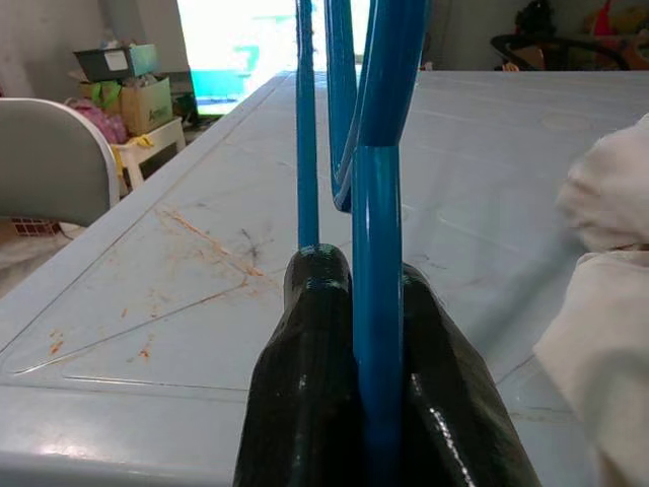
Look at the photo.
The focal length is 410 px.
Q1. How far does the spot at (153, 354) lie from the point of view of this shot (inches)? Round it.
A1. 7 inches

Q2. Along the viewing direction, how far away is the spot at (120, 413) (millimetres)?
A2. 156 millimetres

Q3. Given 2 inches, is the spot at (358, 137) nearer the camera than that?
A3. no

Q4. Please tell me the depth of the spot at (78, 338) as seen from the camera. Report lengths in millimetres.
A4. 193 millimetres

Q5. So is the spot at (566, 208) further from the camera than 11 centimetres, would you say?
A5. yes

